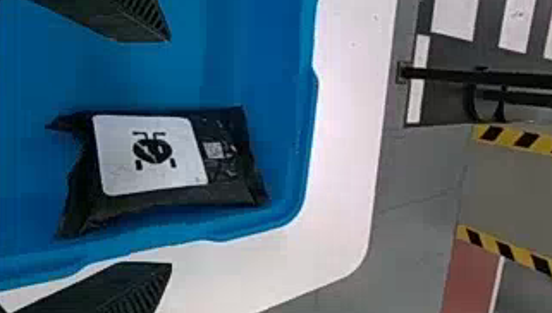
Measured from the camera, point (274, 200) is 30.2 cm away.
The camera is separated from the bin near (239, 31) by 31.5 cm.
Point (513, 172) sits 198.1 cm from the camera.
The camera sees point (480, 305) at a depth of 276.4 cm.
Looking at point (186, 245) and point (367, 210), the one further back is point (367, 210).
